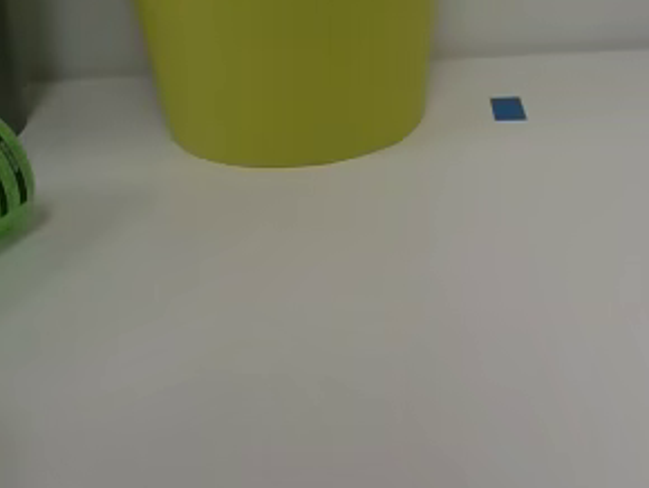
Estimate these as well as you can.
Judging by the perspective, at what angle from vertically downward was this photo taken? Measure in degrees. 61 deg
